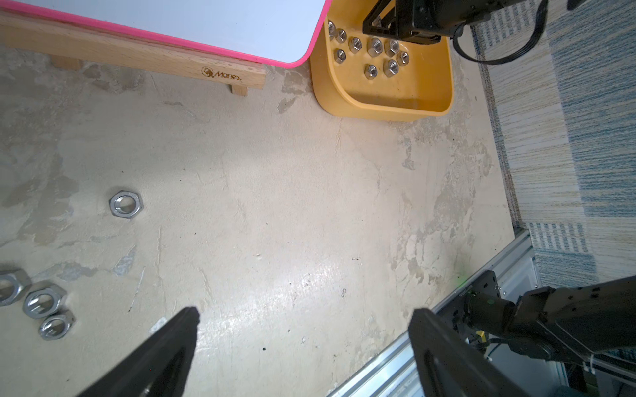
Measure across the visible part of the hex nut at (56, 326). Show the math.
Real span ≈ 1.9 cm
Edges: (53, 315), (61, 338)
Span in the image = √((61 - 53)² + (338 - 315)²) = 24 px
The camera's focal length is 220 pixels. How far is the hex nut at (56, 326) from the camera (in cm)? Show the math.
Distance = focal length × real span / span in the image = 220 × 1.9 / 24 = 17.4 cm
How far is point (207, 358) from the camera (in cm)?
23.9
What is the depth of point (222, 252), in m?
0.252
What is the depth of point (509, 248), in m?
0.531
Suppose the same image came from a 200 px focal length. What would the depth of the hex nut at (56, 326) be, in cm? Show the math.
Distance = focal length × real span / span in the image = 200 × 1.9 / 24 = 15.8 cm
